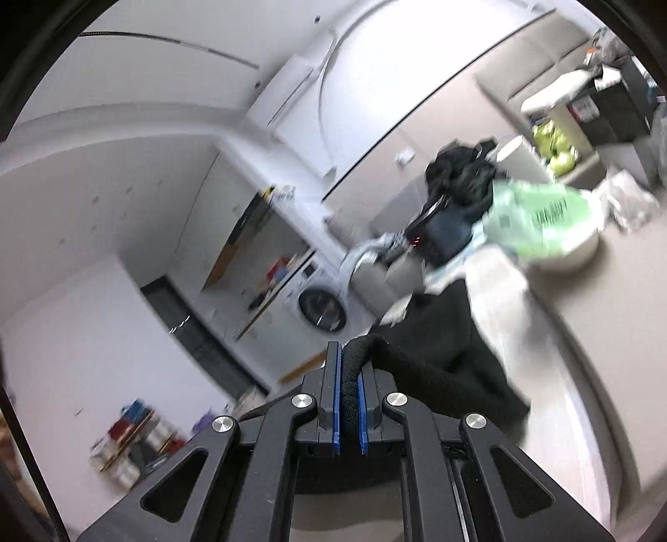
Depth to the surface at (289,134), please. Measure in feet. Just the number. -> 8.5
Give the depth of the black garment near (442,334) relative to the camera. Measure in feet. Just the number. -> 1.3
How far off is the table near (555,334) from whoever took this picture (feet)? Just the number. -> 0.8
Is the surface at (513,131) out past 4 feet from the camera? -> Yes.
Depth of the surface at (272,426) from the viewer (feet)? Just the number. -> 0.2
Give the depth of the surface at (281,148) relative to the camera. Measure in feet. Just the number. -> 8.7
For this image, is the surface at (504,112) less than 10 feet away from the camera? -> Yes.
